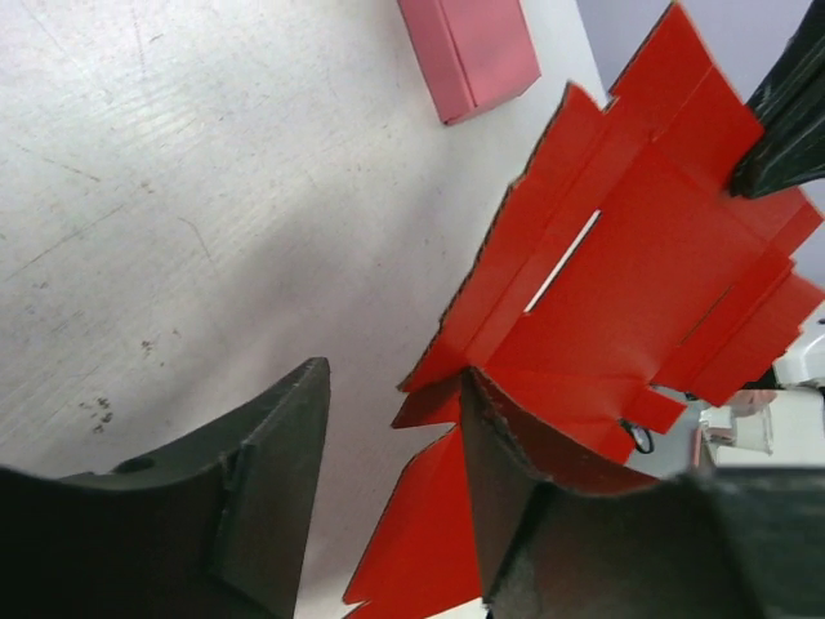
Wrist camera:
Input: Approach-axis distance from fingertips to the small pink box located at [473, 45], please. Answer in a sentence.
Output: The forward offset of the small pink box from the gripper's fingertips along the gripper's pointing direction is 25.8 cm.
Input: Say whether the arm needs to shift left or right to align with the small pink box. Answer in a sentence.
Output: Relative to my fingers, the small pink box is on my right.
